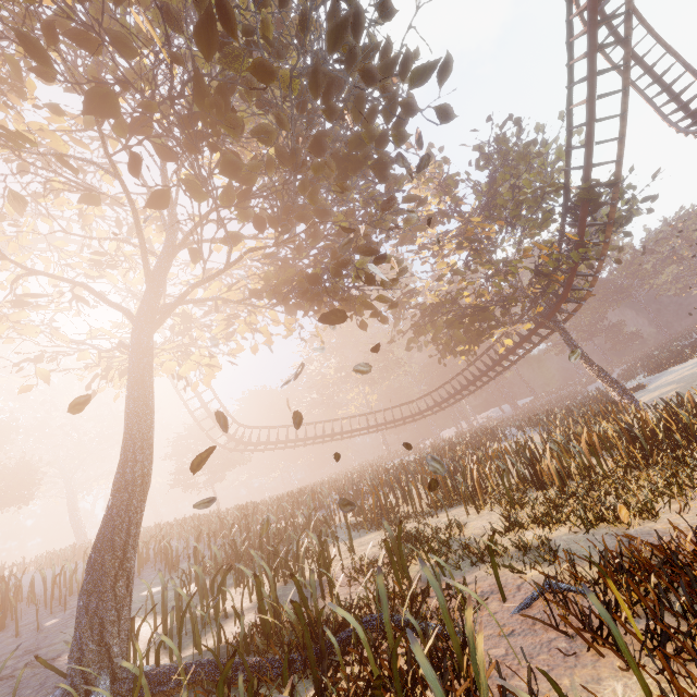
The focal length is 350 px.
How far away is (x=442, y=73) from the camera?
4977mm

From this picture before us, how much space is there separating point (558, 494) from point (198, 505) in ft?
27.9

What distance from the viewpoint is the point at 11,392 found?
1369 inches

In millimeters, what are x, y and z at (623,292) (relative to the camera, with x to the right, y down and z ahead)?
(44607, -9098, 56531)

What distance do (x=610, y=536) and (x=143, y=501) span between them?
7.00 m

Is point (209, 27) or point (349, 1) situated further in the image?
point (349, 1)

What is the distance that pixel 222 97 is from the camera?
4.45 metres

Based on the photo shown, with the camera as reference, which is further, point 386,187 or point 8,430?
point 8,430

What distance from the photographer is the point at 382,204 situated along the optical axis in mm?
6938

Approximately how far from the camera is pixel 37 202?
7.56 metres

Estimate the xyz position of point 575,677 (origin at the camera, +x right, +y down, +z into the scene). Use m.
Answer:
(1.85, 2.68, 2.84)

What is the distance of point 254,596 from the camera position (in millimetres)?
7309

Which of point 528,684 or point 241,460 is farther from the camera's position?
point 241,460

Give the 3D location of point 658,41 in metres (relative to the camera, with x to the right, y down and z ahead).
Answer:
(19.06, -18.86, 21.44)

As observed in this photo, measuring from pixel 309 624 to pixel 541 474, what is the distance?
8567mm

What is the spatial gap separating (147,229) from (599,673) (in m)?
13.1

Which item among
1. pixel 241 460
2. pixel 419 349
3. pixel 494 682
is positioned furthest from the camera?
pixel 241 460

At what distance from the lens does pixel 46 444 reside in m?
38.1

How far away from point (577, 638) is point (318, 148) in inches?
268

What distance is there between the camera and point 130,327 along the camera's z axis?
34.4ft

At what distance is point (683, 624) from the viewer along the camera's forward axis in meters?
3.05

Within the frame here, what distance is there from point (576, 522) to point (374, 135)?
768 cm

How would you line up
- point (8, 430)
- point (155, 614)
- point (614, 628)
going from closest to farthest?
point (614, 628), point (155, 614), point (8, 430)
